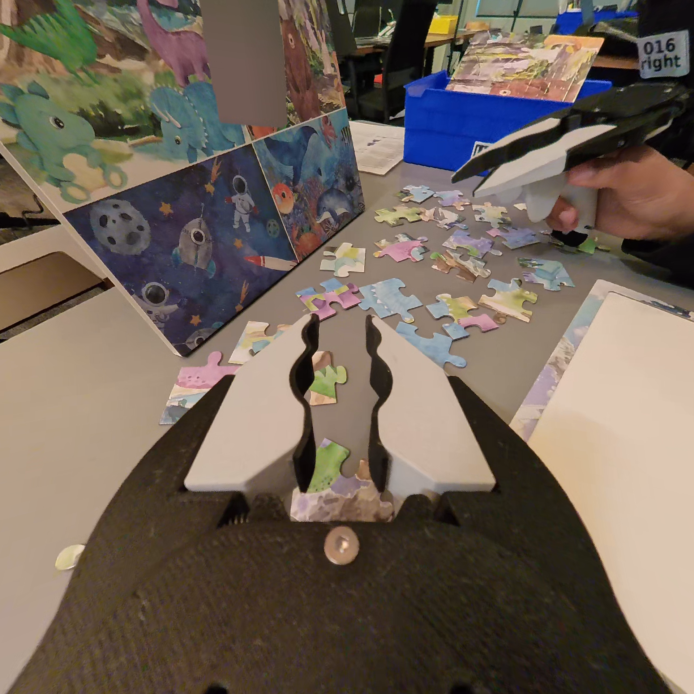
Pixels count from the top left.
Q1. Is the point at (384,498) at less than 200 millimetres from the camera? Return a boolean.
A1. true

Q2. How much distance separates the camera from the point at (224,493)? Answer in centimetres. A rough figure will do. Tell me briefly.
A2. The range from the camera to the point at (224,493) is 6 centimetres.

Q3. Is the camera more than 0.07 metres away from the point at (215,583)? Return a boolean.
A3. false

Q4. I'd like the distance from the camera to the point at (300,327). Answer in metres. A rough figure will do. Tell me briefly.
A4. The point at (300,327) sits 0.12 metres from the camera.

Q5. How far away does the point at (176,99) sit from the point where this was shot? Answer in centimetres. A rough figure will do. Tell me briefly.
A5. Relative to the camera, the point at (176,99) sits at a depth of 19 centimetres.

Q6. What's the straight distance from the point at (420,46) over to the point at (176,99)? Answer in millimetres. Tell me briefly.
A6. The point at (420,46) and the point at (176,99) are 2470 millimetres apart.

